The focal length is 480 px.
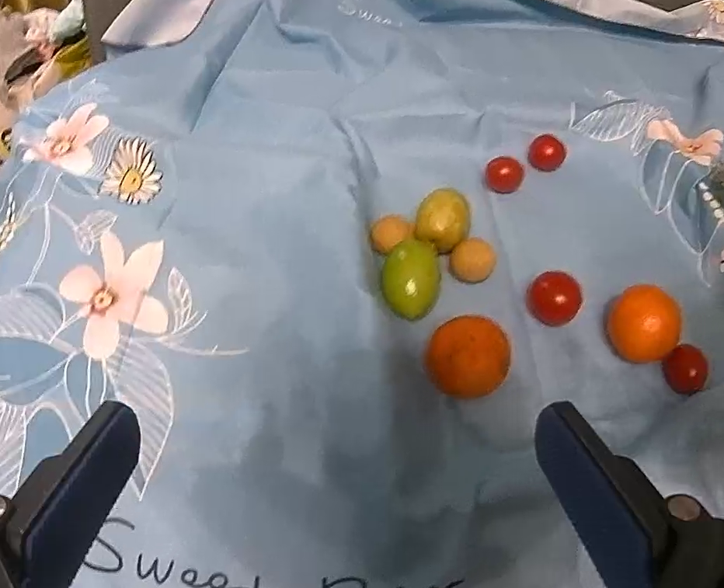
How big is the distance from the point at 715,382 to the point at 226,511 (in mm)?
279

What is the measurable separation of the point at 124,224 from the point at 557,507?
30.1cm

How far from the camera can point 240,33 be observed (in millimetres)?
462

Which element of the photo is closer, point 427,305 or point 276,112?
point 427,305

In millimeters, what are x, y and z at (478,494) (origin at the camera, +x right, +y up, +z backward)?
(47, -80, -175)

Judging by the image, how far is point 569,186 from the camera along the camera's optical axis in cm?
33.9

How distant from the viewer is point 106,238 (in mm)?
289

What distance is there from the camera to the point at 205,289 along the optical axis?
0.272 m

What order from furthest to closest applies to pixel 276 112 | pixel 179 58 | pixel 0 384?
pixel 179 58
pixel 276 112
pixel 0 384

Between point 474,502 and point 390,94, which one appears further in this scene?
point 390,94

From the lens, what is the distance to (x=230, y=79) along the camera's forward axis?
417 mm

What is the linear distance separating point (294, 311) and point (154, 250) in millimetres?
105

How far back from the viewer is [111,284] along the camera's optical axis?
27.2 centimetres

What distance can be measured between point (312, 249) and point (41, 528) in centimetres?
22.3

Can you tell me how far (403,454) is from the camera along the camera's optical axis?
0.212 meters

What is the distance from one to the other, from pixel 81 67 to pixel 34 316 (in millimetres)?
460

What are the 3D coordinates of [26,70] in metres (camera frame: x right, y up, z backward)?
(-0.454, 0.298, -0.474)

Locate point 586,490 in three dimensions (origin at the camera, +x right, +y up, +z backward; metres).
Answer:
(0.047, -0.041, -0.086)

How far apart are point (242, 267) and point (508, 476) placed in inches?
7.43

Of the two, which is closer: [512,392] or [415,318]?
[512,392]

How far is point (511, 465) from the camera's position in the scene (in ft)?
0.613

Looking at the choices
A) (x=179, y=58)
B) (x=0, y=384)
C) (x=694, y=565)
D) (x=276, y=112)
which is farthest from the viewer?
(x=179, y=58)

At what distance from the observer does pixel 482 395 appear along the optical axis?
0.224m
